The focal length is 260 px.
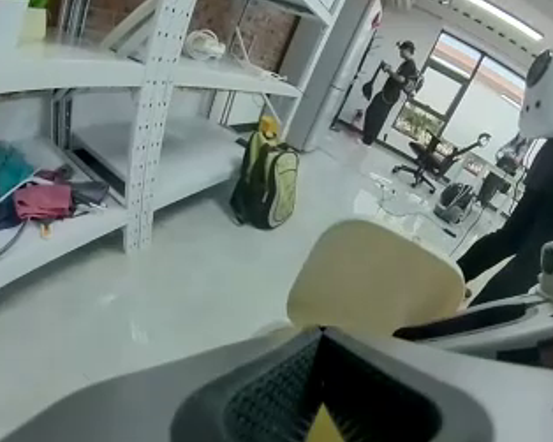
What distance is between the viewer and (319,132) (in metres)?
2.45

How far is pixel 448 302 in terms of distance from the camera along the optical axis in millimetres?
252

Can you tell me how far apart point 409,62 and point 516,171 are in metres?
2.57

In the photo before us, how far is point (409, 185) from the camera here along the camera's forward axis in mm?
3013

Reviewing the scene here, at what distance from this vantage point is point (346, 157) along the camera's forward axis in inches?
114.19

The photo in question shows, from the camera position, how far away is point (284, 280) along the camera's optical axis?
104.7 cm

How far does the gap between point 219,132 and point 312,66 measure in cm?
67.5

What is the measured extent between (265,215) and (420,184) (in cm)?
289.8

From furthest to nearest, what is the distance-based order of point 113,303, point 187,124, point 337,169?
point 337,169 → point 187,124 → point 113,303

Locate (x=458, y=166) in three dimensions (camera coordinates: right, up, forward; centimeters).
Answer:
(282.5, 83.6, 350.2)

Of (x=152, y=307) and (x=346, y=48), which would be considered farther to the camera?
(x=346, y=48)

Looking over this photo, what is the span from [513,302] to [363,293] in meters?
0.18

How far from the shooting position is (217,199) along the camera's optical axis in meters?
1.34

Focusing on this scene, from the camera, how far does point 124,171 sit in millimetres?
915

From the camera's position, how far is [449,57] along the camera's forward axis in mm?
3518

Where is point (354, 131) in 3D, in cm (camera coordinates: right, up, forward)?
(132.2, 154.5, 425.5)

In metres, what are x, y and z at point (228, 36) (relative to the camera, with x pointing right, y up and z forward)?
(-0.339, 1.164, 1.477)

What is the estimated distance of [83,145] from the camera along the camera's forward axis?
97.8cm

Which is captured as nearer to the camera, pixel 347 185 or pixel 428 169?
pixel 347 185

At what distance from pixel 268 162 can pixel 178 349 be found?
0.80m

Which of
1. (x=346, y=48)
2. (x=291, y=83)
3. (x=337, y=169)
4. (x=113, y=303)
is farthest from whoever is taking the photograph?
(x=337, y=169)

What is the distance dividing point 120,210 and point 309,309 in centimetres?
67.7

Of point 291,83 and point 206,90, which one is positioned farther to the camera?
point 291,83
